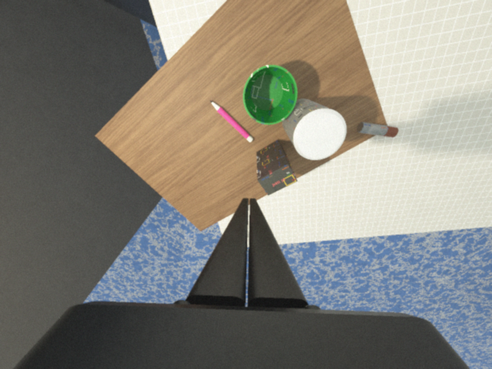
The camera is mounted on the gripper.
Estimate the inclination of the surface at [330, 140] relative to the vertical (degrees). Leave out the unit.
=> 90
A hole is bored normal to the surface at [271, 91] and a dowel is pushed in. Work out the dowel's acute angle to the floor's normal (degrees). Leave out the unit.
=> 0
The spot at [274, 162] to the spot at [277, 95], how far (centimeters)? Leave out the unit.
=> 12.3
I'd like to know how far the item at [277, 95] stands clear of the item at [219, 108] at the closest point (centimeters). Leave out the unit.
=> 4.2
